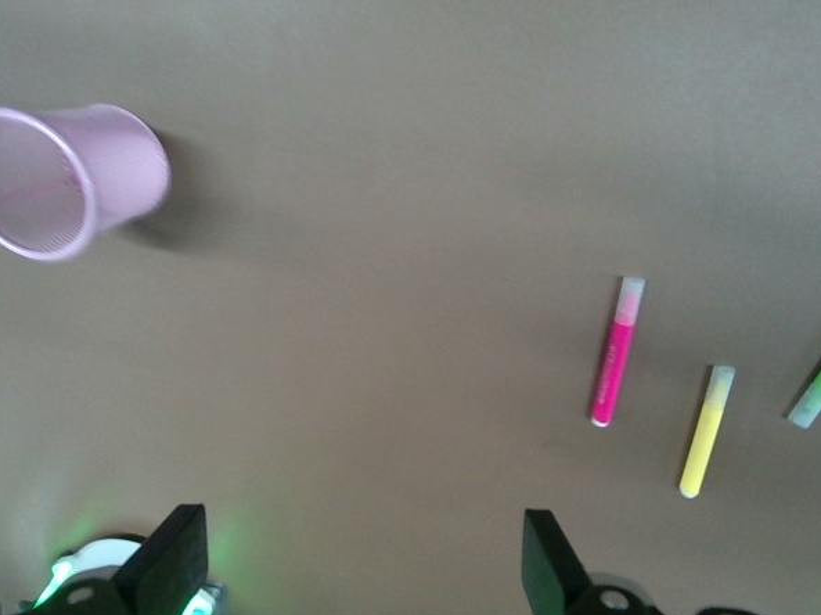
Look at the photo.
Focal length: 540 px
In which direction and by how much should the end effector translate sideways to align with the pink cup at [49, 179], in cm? left: 24.6
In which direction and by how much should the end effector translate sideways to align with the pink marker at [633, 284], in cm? right: 18.5
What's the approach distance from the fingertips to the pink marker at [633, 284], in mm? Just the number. 243
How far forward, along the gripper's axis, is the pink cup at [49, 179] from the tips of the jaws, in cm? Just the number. 24.0
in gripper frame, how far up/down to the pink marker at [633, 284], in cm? up: 8.1
